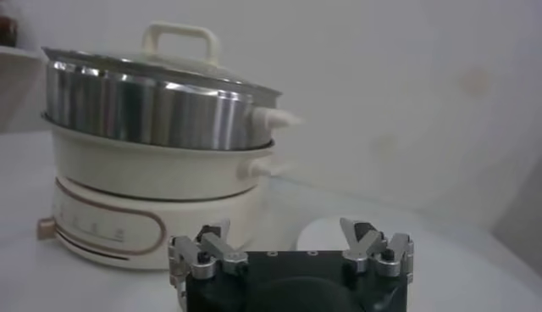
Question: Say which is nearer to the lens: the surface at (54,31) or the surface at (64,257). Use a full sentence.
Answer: Of the surface at (54,31) and the surface at (64,257), the lower depth value goes to the surface at (64,257).

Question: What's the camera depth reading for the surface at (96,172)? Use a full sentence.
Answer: The surface at (96,172) is at a depth of 28.1 cm.

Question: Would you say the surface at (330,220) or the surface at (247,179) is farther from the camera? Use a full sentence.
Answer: For the surface at (330,220) versus the surface at (247,179), the deeper object is the surface at (330,220).

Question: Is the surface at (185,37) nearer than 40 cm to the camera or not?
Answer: nope

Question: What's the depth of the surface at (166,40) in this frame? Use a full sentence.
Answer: The picture puts the surface at (166,40) at a depth of 76.8 cm.

